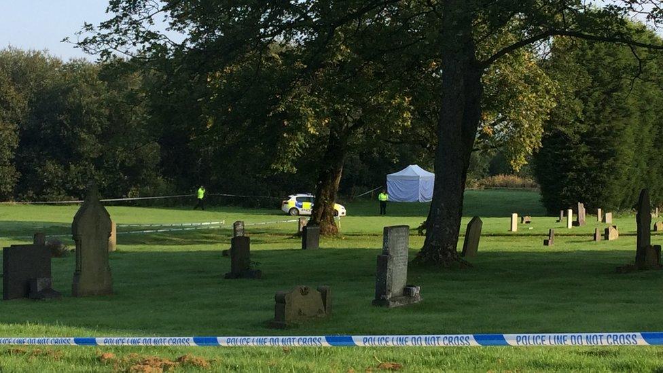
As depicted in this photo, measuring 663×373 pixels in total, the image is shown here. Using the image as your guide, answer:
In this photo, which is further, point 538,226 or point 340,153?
point 538,226

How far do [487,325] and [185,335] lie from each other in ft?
12.9

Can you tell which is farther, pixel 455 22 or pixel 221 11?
pixel 221 11

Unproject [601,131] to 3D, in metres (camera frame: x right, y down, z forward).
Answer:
(16.36, -3.33, 50.31)

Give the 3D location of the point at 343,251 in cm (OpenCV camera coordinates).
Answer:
(40, 217, 2788)

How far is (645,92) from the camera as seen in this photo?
173 feet

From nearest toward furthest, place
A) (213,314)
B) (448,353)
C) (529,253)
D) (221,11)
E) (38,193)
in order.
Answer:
(448,353)
(213,314)
(221,11)
(529,253)
(38,193)

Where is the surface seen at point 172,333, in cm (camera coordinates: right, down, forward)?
(-193, 179, 1005)

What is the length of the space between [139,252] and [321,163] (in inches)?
377

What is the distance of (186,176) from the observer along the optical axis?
237 feet

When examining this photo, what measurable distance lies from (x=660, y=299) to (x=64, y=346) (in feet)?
32.1

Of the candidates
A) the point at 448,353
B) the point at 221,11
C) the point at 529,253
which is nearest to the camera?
the point at 448,353

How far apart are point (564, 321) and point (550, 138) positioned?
4210 centimetres

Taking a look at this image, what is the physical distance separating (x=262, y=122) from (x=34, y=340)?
1448cm

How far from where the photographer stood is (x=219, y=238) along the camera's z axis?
1480 inches

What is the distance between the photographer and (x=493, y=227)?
142 feet

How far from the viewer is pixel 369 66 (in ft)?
82.9

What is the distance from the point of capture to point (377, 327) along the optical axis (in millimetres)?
10828

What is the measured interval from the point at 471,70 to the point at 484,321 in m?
10.7

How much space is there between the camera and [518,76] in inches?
1305

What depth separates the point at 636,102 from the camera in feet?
169

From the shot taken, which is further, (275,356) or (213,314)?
(213,314)

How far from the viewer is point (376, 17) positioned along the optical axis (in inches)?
1009
